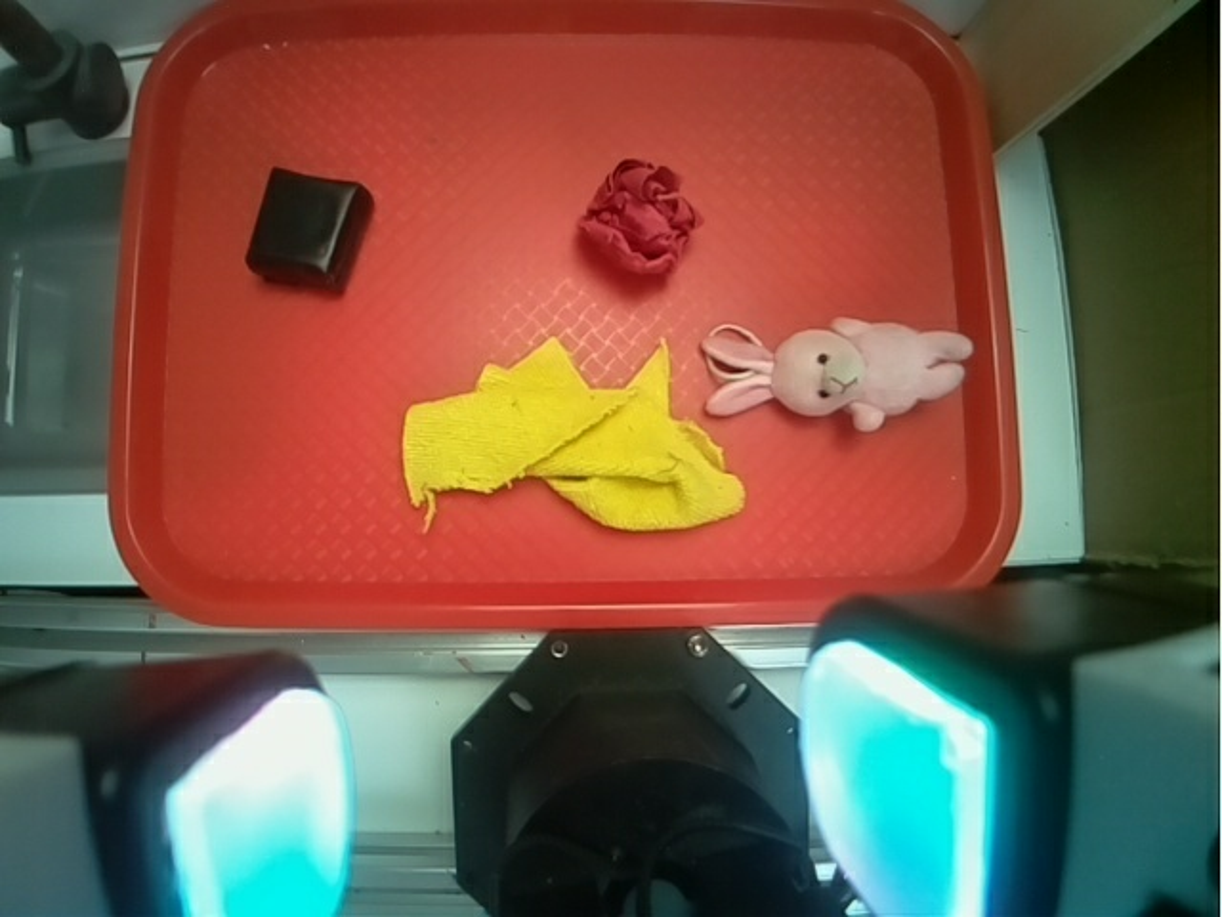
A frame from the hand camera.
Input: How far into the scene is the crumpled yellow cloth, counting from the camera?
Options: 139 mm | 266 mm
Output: 266 mm
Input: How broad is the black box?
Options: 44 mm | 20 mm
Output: 44 mm
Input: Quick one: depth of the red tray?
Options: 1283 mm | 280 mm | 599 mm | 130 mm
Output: 280 mm
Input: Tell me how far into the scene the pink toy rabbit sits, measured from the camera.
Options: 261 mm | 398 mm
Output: 261 mm
